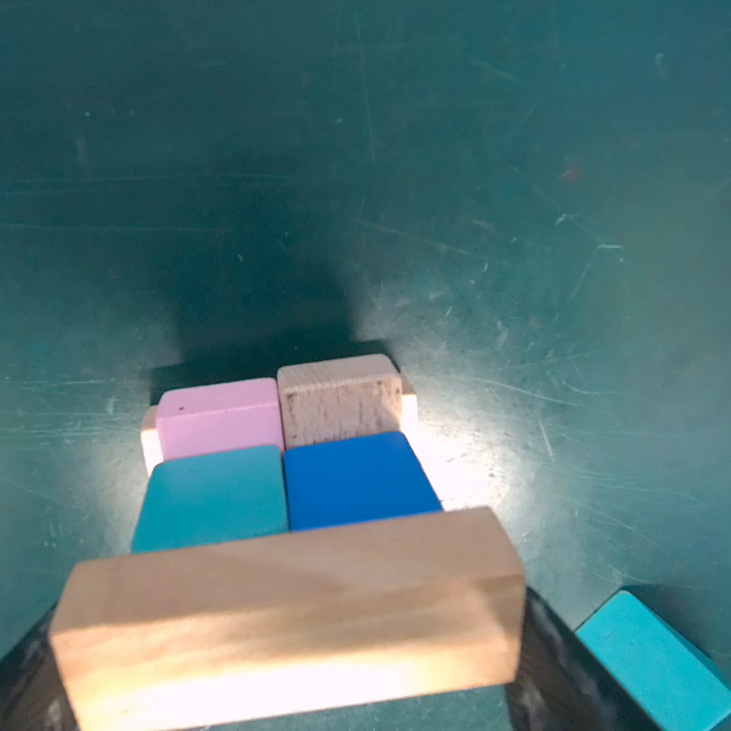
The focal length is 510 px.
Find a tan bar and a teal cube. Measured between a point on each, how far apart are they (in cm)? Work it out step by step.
Tan bar: at (289, 615), depth ≈ 7.8 cm
Teal cube: at (209, 497), depth ≈ 10.9 cm
Difference in the image plane ≈ 1.8 cm
Depth difference = 10.9 − 7.8 = 3.1 cm
Total distance = √(difference in the image plane² + depth difference²) = √(1.8² + 3.1²) = 3.6 cm
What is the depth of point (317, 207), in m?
0.14
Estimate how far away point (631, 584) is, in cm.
18.4
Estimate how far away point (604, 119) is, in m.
0.14
